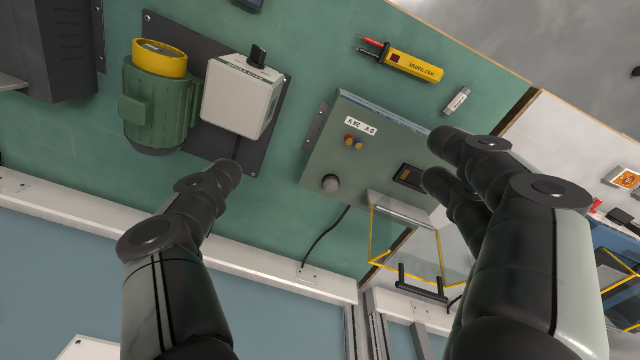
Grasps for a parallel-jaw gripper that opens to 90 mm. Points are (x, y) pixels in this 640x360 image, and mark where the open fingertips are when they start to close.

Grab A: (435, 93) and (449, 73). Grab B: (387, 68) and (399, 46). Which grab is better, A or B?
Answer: B

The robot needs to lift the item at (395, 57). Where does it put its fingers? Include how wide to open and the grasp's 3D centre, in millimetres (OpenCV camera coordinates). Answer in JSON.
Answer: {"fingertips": [[391, 72], [403, 44]], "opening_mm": 48, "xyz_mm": [145, -227, 439]}

